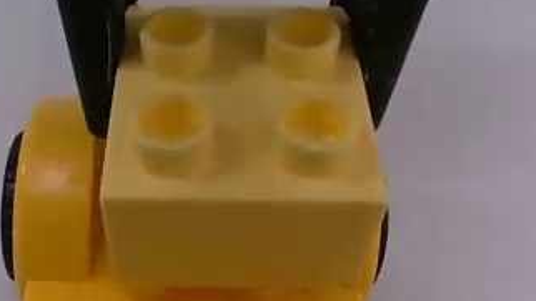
the pale block - width:
3.3 centimeters
estimated depth of the pale block:
7.6 centimeters
